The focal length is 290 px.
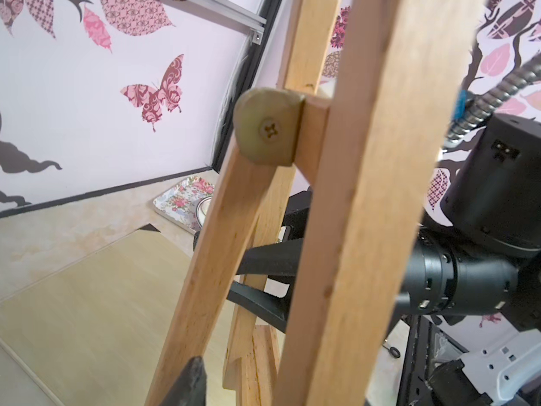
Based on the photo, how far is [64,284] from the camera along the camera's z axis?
43.5 cm

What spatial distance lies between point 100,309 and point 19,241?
0.613 ft

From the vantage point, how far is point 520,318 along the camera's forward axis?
0.667ft

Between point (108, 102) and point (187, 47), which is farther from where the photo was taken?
point (187, 47)

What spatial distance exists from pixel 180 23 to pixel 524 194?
2.312 ft

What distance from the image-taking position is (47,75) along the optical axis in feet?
1.591

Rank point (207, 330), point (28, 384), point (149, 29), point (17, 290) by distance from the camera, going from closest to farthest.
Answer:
point (207, 330) → point (28, 384) → point (17, 290) → point (149, 29)

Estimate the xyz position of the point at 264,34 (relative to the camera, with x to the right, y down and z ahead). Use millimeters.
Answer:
(-20, -452, 842)

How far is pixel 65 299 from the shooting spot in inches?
16.42

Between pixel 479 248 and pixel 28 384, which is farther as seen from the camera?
pixel 28 384

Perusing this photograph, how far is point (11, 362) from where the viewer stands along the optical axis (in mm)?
333

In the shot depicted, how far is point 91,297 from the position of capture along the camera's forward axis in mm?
436

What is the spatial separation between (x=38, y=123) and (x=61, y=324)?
0.342 m

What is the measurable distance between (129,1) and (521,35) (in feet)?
2.455

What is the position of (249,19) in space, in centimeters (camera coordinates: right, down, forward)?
(-5.7, -44.5, 76.0)

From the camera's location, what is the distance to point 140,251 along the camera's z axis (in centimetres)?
55.3

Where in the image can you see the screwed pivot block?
(267, 133)

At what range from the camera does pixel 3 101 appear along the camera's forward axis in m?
0.450
